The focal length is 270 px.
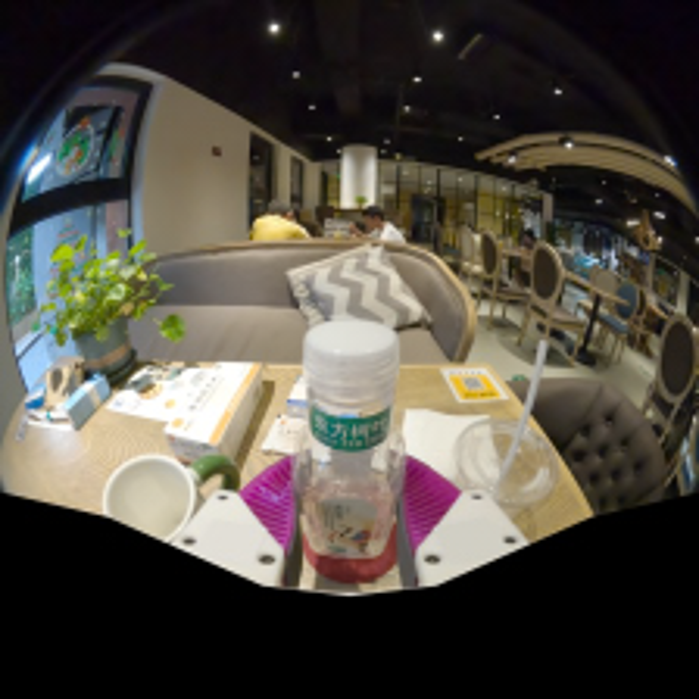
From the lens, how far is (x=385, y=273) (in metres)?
1.120

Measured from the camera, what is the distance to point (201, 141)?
161.2 centimetres

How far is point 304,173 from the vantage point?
16.543ft

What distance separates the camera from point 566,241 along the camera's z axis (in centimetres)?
433.9

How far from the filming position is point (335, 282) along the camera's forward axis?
3.572 ft

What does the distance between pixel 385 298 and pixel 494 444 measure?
0.936 meters

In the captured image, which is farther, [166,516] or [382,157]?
[382,157]

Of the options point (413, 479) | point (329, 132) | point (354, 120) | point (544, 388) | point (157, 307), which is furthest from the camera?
point (329, 132)

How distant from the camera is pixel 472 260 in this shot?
3.196m

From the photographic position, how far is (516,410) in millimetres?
366

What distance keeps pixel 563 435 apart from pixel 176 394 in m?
0.887

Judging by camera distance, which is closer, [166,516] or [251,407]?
[166,516]

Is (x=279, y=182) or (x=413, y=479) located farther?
(x=279, y=182)

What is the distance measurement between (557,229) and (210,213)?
664.8 cm

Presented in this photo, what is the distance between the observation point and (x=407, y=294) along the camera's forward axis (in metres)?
1.109

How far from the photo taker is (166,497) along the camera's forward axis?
0.528 ft

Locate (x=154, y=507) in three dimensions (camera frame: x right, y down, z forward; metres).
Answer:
(-0.165, 0.133, 0.151)

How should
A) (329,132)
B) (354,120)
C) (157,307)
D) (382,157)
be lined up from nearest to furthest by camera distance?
(157,307)
(354,120)
(329,132)
(382,157)

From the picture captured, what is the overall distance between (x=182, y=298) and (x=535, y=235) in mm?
4372

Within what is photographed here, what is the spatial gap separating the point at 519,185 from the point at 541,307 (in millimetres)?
5198

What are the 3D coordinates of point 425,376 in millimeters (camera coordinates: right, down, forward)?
(130, 47, 453)

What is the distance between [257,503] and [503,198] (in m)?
7.089

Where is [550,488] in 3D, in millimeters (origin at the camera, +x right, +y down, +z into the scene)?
(135, 94, 125)
